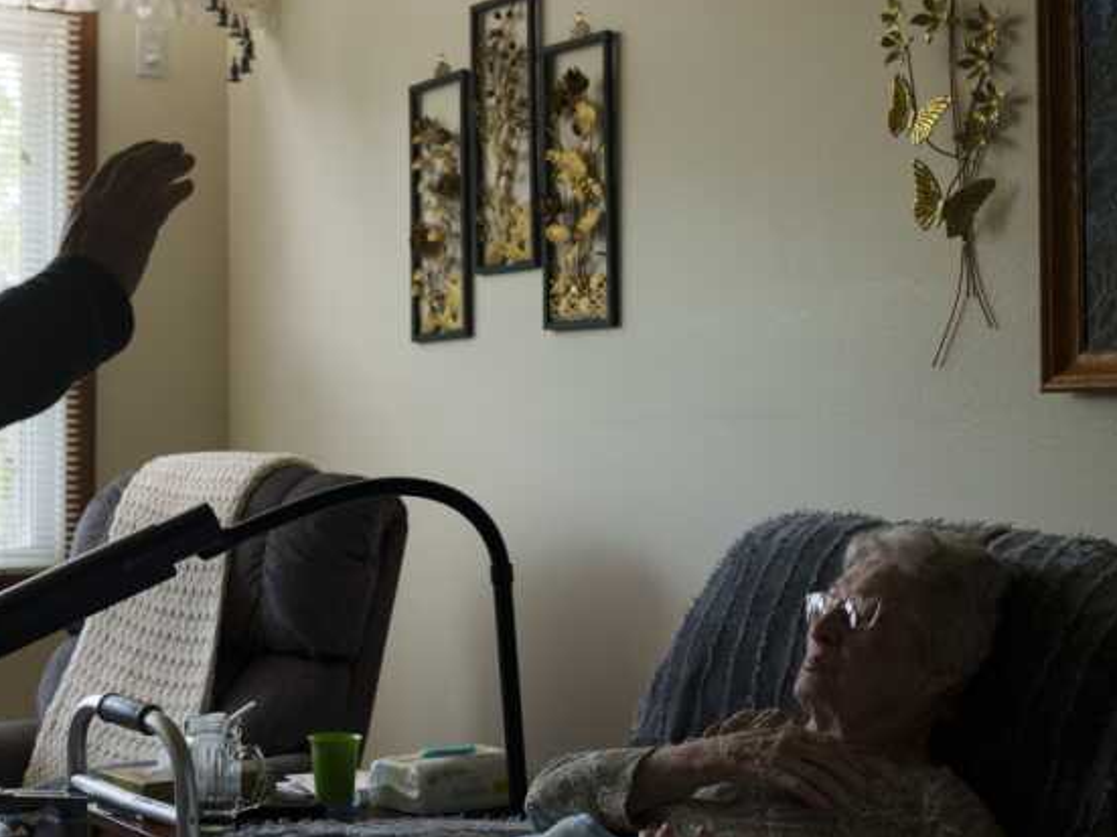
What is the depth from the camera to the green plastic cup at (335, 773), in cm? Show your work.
Opposite edges: (336, 732), (336, 815)
True size across the line of sight ~ 11.7 cm
Apparent size = 815 - 732 = 83 px
Focal length ~ 2070 px
Distance = focal length * true size / apparent size = 2070 * 11.7 / 83 = 291.8 cm
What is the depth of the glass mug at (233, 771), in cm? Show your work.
Opposite edges: (215, 712), (234, 819)
True size across the line of sight ~ 15.3 cm
Apparent size = sqrt((234 - 215)**2 + (819 - 712)**2) = 109 px
Distance = focal length * true size / apparent size = 2070 * 15.3 / 109 = 290.6 cm
